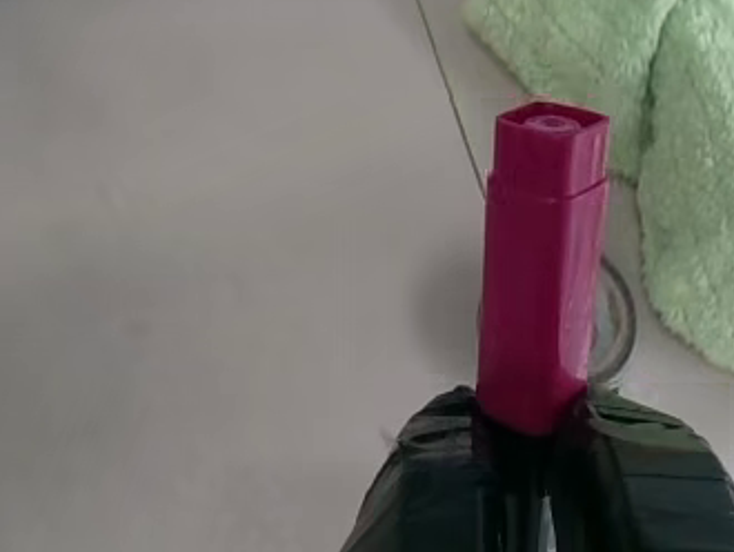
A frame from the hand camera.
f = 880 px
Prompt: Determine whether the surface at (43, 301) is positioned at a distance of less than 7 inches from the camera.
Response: No

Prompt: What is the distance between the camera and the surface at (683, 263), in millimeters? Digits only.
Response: 301

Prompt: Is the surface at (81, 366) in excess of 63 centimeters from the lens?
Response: No

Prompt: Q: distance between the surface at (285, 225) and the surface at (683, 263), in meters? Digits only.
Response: 0.137

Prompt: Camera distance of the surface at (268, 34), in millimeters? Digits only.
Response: 304

